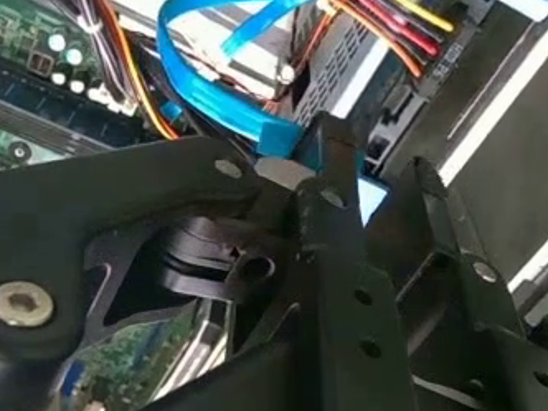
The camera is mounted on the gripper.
Q1. What depth does the camera see the surface at (56,33) at? Answer in mm. Just the number.
A1. 318

Q2. Find the distance between the surface at (350,246) and the camera. Answer in mm. Just the number.
A2. 104

Q3. Estimate, in the real 3D scene, the distance from the surface at (56,33) to the surface at (350,246). Answer in mm. Just the number.
A3. 258

Q4. I want to know how far the surface at (137,248) is from the camera. Answer in mm. Just the number.
A4. 96

Q5. Does the surface at (292,151) or the surface at (284,340) sit farther from the camera?
A5. surface at (292,151)

Q6. distance camera the surface at (151,32)
Answer in mm. Just the number.
A6. 338

Q7. Estimate the distance between the camera and the surface at (55,53). Answer in mm. Just the number.
A7. 325

